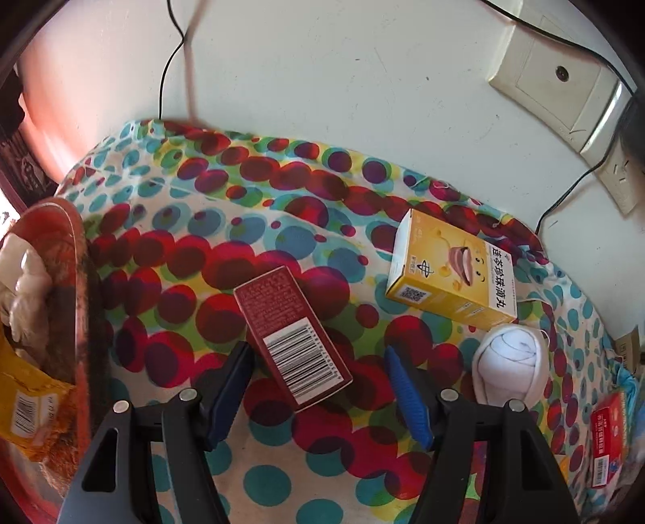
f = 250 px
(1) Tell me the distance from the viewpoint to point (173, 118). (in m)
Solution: 0.216 m
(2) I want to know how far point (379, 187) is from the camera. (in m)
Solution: 0.189 m
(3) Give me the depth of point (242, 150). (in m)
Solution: 0.197 m
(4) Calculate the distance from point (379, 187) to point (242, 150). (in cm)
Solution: 12.7 cm
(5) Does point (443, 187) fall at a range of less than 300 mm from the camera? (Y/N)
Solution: Y
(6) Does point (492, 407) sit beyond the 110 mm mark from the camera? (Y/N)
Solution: N
